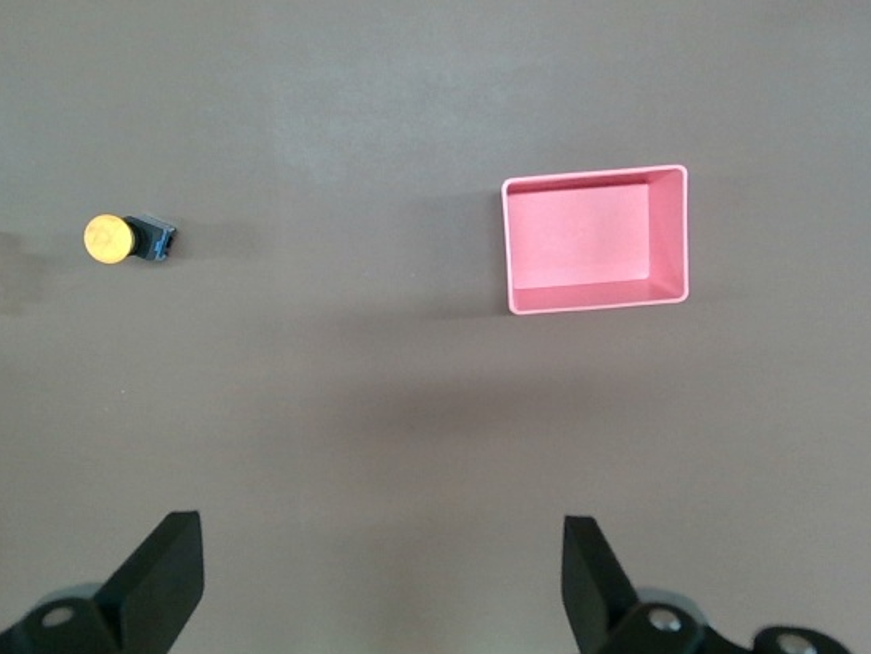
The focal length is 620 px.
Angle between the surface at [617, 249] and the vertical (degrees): 89°
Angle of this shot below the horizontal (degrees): 78°
